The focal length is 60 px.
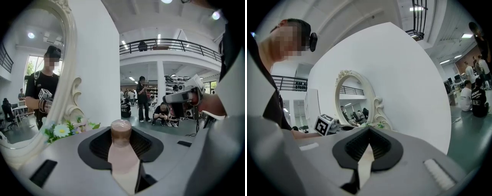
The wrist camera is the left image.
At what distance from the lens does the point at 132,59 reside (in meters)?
2.322

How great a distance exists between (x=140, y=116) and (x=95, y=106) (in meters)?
2.091

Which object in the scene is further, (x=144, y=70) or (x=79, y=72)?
(x=144, y=70)

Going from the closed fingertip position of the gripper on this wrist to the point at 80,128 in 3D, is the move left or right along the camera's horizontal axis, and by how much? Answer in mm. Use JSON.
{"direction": "left", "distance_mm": 136}

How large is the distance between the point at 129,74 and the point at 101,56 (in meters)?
4.078

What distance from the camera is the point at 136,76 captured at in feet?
13.818

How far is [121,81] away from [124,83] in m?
0.278

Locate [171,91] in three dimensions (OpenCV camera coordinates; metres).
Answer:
(1.997, -0.276, 1.900)

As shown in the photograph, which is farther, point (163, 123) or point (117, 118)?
point (163, 123)

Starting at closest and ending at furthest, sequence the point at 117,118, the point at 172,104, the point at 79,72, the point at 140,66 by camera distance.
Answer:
the point at 172,104 → the point at 79,72 → the point at 117,118 → the point at 140,66

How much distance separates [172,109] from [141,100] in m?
1.841

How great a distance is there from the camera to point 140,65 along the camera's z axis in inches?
103.16

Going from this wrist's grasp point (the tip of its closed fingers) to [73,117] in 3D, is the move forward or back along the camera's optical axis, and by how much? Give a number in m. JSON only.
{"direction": "forward", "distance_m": 0.084}

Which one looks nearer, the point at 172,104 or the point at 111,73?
the point at 172,104

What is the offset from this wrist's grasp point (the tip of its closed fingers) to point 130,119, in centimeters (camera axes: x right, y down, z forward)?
(36.8, 87.1, 231.1)

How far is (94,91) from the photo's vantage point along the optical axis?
34.5 centimetres

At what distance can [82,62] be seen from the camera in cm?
24.9

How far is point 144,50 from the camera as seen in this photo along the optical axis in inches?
91.39

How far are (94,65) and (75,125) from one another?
1.165 ft

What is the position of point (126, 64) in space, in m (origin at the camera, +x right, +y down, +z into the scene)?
(0.242, -1.598, 2.471)

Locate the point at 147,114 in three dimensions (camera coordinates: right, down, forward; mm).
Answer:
(973, 604, 2063)

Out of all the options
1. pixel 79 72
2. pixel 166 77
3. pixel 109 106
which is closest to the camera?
pixel 79 72

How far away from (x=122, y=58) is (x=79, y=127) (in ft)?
10.042

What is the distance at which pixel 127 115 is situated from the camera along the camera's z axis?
2503 millimetres

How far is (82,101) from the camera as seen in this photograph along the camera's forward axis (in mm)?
272

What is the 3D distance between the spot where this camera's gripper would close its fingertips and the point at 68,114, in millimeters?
226

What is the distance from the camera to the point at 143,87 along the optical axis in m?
1.910
